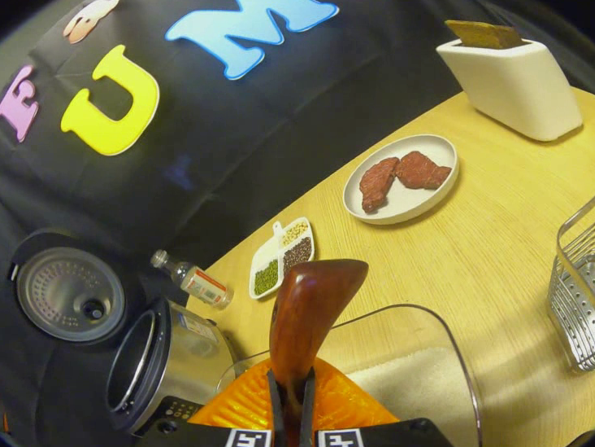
The actual distance between the surface at column 373, row 261 and the surface at column 74, row 183 is close to 0.869 m.
The actual distance between the surface at column 184, row 204 and the surface at column 475, row 361 is close to 0.743 m.
The actual distance between the surface at column 140, row 307 and the surface at column 188, row 197 is close to 0.399 m.
Of the surface at column 373, row 261 and the surface at column 505, row 236, nearest the camera position is the surface at column 505, row 236.
Measured from the camera, the surface at column 140, row 307 is 0.366 m away.
Between the surface at column 475, row 361 and the surface at column 188, row 197, the one closer to the camera is the surface at column 475, row 361.
The surface at column 184, row 204 sits 0.690 m from the camera.
